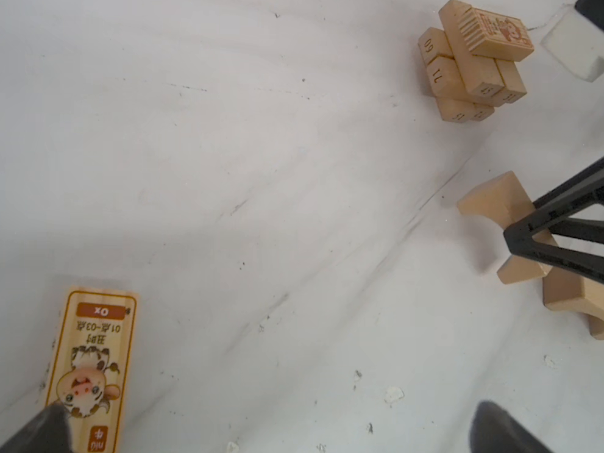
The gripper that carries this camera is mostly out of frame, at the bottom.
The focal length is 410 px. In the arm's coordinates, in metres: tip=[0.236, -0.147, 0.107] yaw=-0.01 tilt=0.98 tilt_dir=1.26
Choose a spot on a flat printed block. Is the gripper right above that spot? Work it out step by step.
Flat printed block: at (93, 377)
Where the gripper would land: (173, 421)
Gap right in the image ≈ -0.035 m
Gap up in the image ≈ 0.015 m
Image right, in the arm's axes = (cos(yaw), sin(yaw)) = (cos(-0.01), sin(-0.01)) = (1.000, -0.010)
Image up, in the arm's axes = (-sin(yaw), cos(yaw)) = (0.010, 1.000)
Move = gap right × image right + gap up × image up = -0.035 × (1.000, -0.010) + 0.015 × (0.010, 1.000) = (-0.035, 0.015) m
Target = tip + move = (0.236, -0.147) + (-0.035, 0.015) = (0.201, -0.132) m
Distance to move = √((-0.035)² + 0.015²) = 0.038 m
Lined up (within 0.02 m)? 0.038 ≥ 0.02, so no
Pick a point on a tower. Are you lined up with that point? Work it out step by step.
Tower: at (472, 60)
Where the gripper would land: (173, 421)
Gap right in the image ≈ 0.192 m
Gap up in the image ≈ 0.222 m
Image right, in the arm's axes = (cos(yaw), sin(yaw)) = (cos(-0.01), sin(-0.01)) = (1.000, -0.010)
Image up, in the arm's axes = (-sin(yaw), cos(yaw)) = (0.010, 1.000)
Move = gap right × image right + gap up × image up = 0.192 × (1.000, -0.010) + 0.222 × (0.010, 1.000) = (0.194, 0.220) m
Target = tip + move = (0.236, -0.147) + (0.194, 0.220) = (0.430, 0.073) m
Distance to move = √(0.194² + 0.220²) = 0.293 m
Lined up (within 0.02 m)? 0.293 ≥ 0.02, so no
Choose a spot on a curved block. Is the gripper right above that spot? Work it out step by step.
Curved block: at (493, 206)
Where the gripper would land: (173, 421)
Gap right in the image ≈ 0.181 m
Gap up in the image ≈ 0.110 m
Image right, in the arm's axes = (cos(yaw), sin(yaw)) = (cos(-0.01), sin(-0.01)) = (1.000, -0.010)
Image up, in the arm's axes = (-sin(yaw), cos(yaw)) = (0.010, 1.000)
Move = gap right × image right + gap up × image up = 0.181 × (1.000, -0.010) + 0.110 × (0.010, 1.000) = (0.182, 0.108) m
Target = tip + move = (0.236, -0.147) + (0.182, 0.108) = (0.418, -0.039) m
Distance to move = √(0.182² + 0.108²) = 0.212 m
Lined up (within 0.02 m)? 0.212 ≥ 0.02, so no
